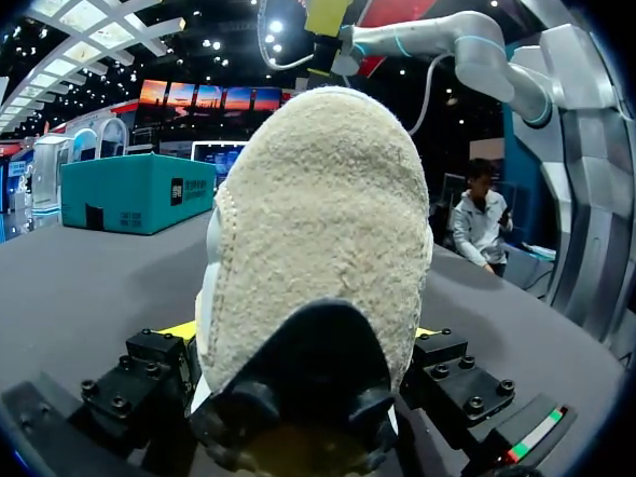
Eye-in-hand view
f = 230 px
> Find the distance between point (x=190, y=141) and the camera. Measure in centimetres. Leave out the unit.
427.7
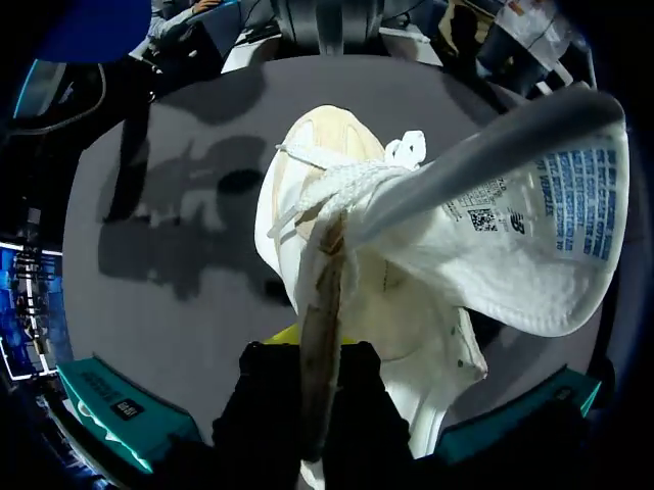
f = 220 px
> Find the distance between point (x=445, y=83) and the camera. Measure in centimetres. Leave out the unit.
24.4
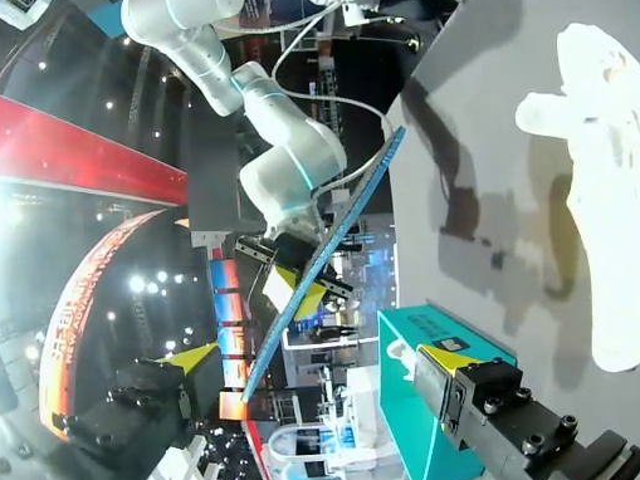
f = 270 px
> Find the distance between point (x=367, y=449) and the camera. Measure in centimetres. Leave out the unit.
395.1
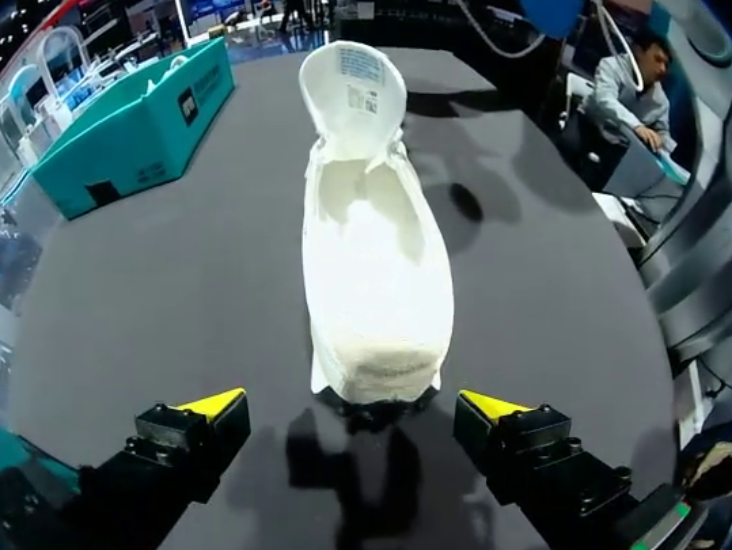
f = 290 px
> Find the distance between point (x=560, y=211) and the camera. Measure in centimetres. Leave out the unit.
30.2
